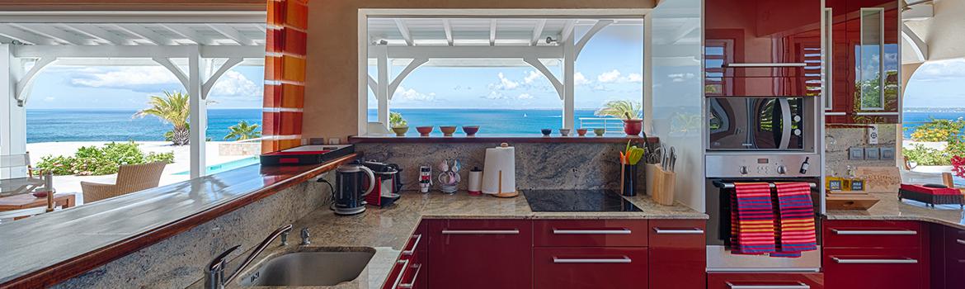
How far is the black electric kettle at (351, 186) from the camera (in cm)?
198.7
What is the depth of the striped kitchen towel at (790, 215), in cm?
193.6
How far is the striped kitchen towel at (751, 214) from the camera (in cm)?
192.4
